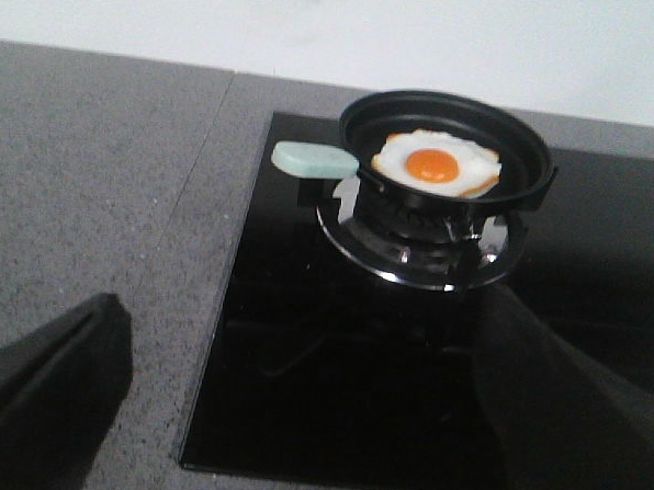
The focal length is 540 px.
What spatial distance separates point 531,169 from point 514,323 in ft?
1.136

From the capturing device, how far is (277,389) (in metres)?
0.332

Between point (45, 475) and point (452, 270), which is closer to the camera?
point (45, 475)

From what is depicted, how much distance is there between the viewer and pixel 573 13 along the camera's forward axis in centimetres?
59.9

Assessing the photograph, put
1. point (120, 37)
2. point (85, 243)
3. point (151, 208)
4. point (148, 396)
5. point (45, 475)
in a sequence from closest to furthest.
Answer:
point (45, 475)
point (148, 396)
point (85, 243)
point (151, 208)
point (120, 37)

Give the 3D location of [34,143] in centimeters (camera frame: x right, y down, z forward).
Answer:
(-26.9, -9.4, 49.5)

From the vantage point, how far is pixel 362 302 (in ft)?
1.289

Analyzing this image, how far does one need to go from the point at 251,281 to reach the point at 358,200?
118 millimetres

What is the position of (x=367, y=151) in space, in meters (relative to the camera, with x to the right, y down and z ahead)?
(0.032, -0.074, 0.427)

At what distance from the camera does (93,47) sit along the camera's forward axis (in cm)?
65.0

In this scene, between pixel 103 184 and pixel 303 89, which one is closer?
pixel 103 184

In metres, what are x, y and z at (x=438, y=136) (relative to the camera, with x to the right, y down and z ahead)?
(0.092, -0.090, 0.444)

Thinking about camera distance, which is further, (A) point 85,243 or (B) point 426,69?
(B) point 426,69

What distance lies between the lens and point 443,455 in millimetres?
315

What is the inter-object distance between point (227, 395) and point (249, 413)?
0.018 meters

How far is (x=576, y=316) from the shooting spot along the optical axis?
40.8 centimetres

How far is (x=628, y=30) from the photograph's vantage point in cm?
60.8

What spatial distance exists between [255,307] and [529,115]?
0.459m

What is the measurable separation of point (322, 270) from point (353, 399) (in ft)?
0.362

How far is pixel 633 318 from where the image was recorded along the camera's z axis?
413 millimetres

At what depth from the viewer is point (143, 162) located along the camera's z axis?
19.43 inches

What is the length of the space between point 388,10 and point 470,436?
47.0cm

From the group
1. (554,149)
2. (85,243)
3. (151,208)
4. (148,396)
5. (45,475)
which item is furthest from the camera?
(554,149)
